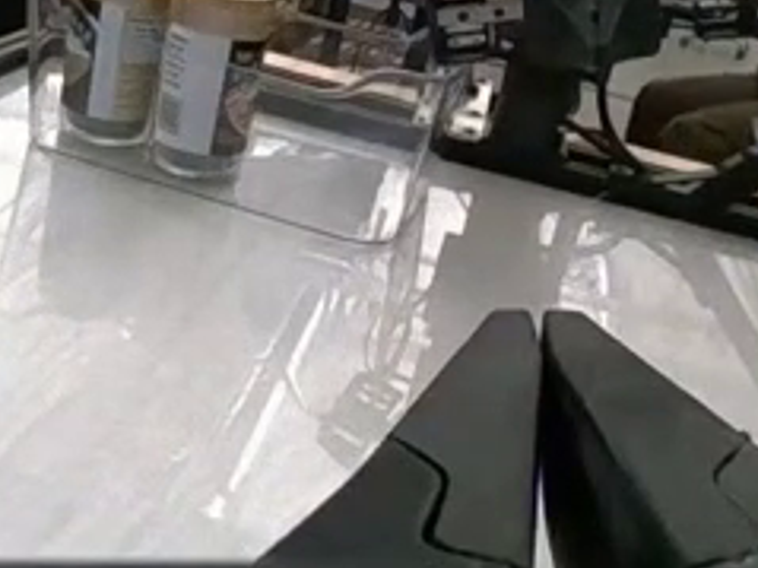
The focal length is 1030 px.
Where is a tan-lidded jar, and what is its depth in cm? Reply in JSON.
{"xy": [223, 4], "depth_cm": 59.3}
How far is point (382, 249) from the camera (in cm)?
59.8
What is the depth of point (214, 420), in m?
0.408
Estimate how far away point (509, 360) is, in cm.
9.1
